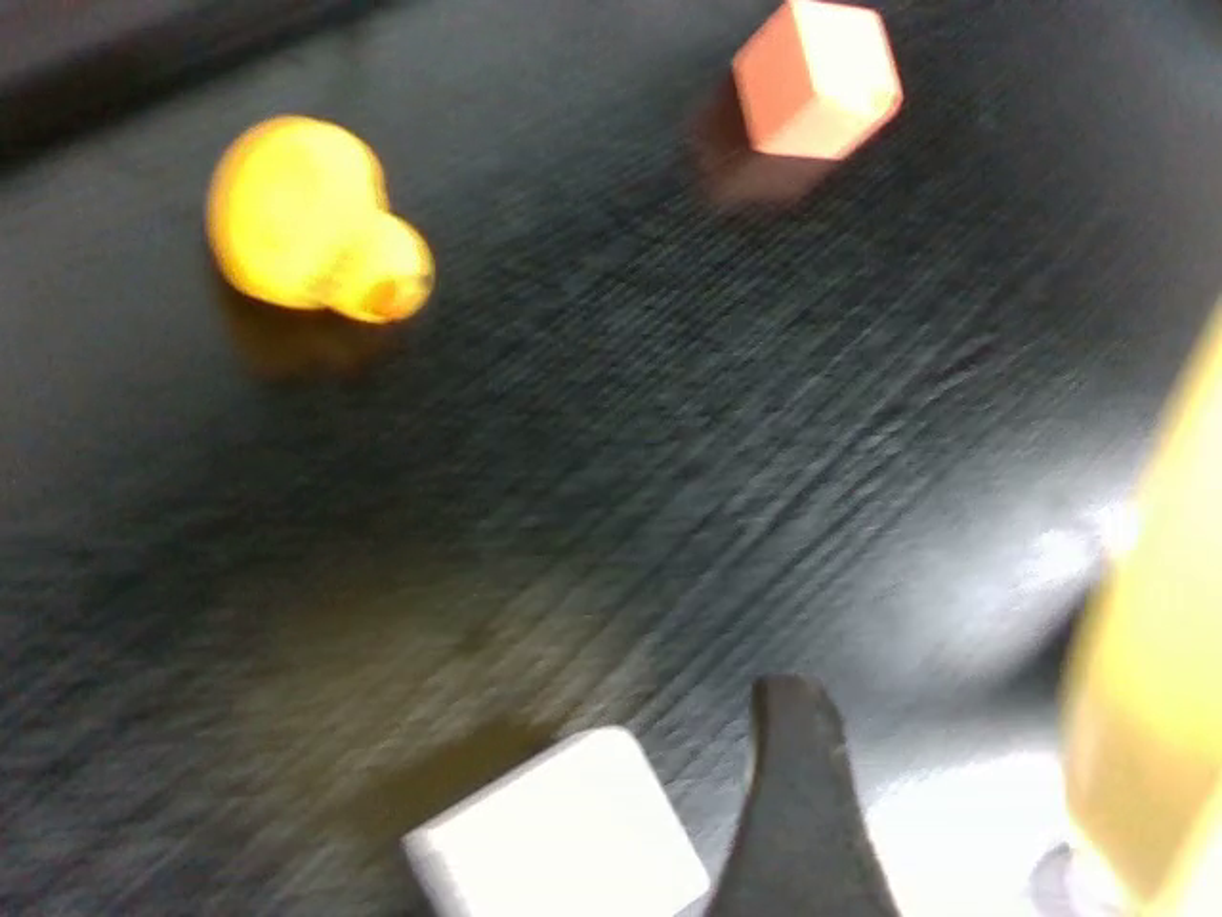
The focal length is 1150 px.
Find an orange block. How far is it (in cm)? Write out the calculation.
Location: (816, 77)
Edges: (739, 96), (892, 62)
Size in pixels = √((892 − 739)² + (96 − 62)²) = 157 px
Real size ≈ 5.8 cm
Depth = focal length × real size / size in pixels = 1150 × 5.8 / 157 = 42.5 cm
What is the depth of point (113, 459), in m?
0.303
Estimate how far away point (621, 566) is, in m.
0.358
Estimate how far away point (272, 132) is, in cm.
32.6
